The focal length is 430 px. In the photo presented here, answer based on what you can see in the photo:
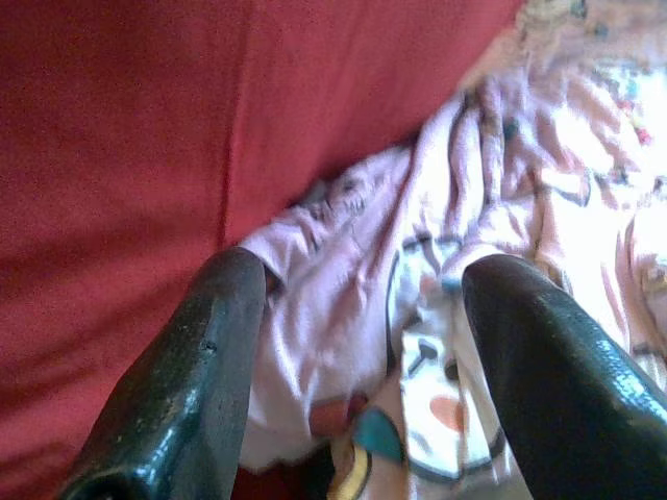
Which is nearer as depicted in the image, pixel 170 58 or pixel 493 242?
pixel 170 58

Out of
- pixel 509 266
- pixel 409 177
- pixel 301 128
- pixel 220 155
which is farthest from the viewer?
pixel 409 177

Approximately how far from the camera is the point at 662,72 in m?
0.838

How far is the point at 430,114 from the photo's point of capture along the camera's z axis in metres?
0.613

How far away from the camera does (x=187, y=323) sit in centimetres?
6.8

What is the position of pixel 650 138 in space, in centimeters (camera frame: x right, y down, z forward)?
(51.7, -18.4, 68.0)

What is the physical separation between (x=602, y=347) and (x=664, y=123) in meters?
0.864

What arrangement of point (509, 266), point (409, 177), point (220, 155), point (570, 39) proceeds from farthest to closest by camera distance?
point (570, 39) → point (409, 177) → point (220, 155) → point (509, 266)

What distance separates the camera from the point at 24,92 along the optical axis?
0.392 ft

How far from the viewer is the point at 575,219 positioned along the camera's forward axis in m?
0.450

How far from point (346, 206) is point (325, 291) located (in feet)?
0.322

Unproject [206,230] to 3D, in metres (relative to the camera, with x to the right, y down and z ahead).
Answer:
(-0.079, -0.012, 0.259)

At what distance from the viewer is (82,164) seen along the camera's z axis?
0.500 feet

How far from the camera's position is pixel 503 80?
74.7 centimetres

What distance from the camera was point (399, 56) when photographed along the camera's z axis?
0.346m

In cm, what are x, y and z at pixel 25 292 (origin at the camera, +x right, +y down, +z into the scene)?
(-12.2, 1.7, 16.4)

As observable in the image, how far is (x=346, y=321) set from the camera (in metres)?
0.360

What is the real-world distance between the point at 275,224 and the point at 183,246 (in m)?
0.148

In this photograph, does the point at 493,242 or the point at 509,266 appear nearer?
the point at 509,266

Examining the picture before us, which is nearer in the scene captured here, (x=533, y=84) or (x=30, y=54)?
(x=30, y=54)

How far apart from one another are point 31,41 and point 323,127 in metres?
0.233

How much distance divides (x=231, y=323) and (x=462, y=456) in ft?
1.007

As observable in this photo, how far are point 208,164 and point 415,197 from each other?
28.5 centimetres
